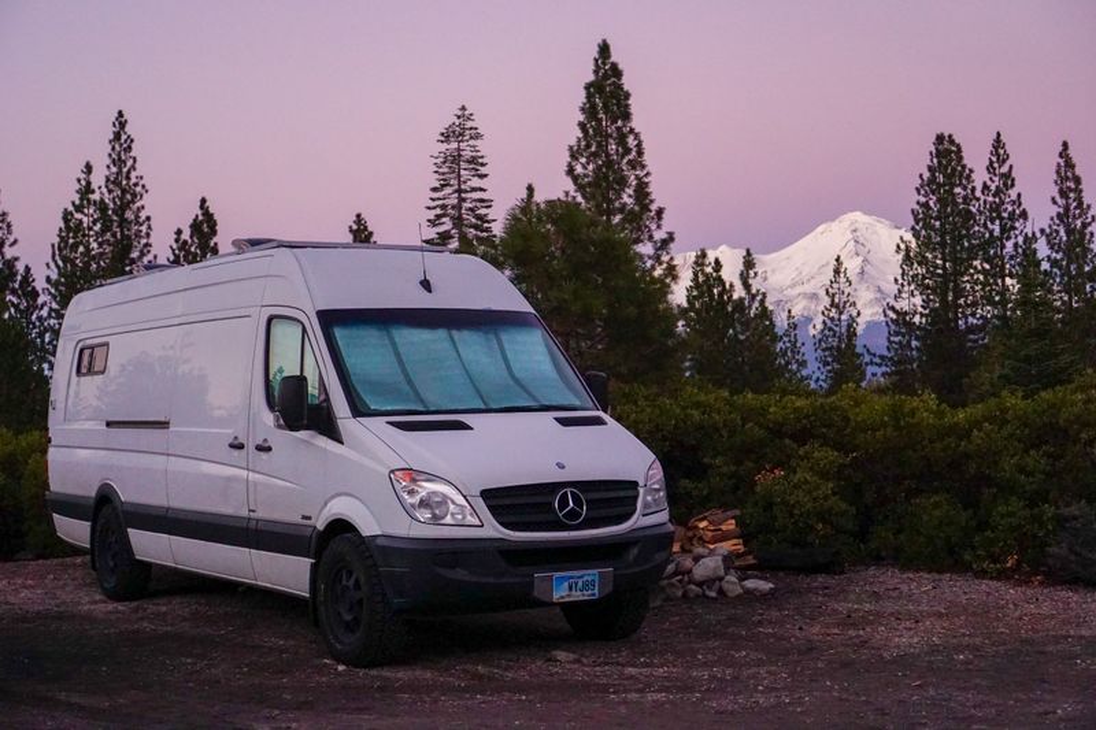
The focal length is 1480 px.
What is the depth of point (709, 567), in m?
12.391
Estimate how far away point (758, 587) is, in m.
12.352
